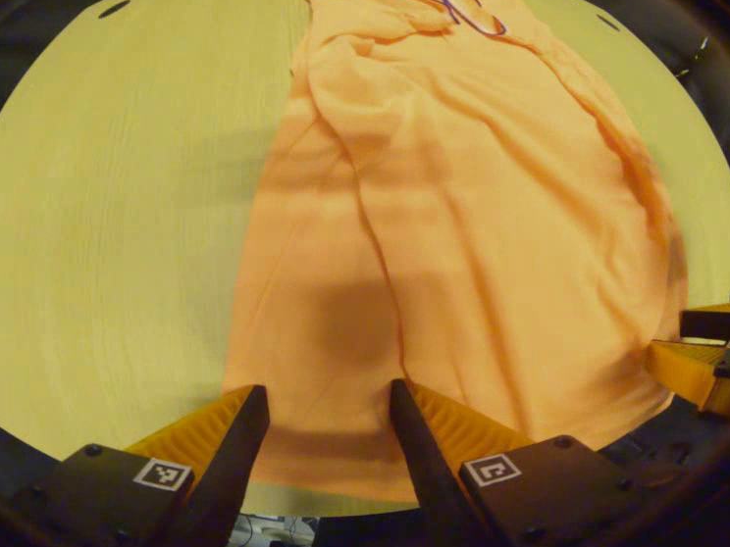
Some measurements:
Input: Using depth, how far is the spot at (87, 249) from the spot at (204, 159) in cm? Leave out the unit.
Output: 10
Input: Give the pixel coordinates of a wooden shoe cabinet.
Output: Not in this picture.
Input: Point to an orange shirt.
Output: (445, 218)
Input: What's the depth of the pale wooden table near (111, 218) in this frame in cm? Leave out the unit.
Output: 14
